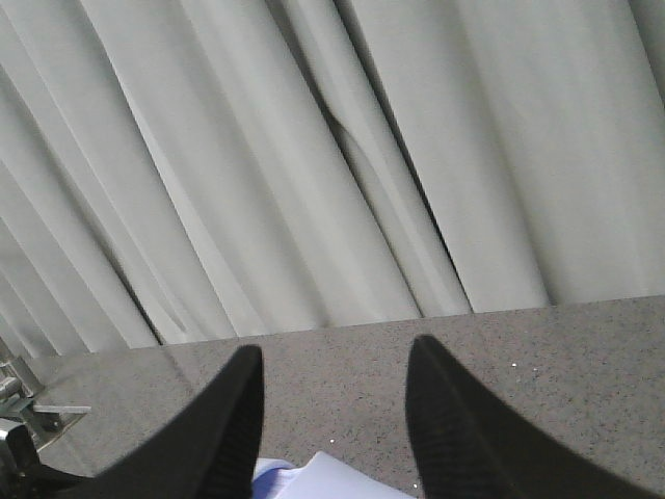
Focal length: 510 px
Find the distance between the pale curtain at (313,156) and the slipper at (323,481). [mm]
480
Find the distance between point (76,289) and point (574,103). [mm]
999
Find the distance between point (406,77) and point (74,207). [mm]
726
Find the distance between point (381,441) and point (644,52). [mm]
448
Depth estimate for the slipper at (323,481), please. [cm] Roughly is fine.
25
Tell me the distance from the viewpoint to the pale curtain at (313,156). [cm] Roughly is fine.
67
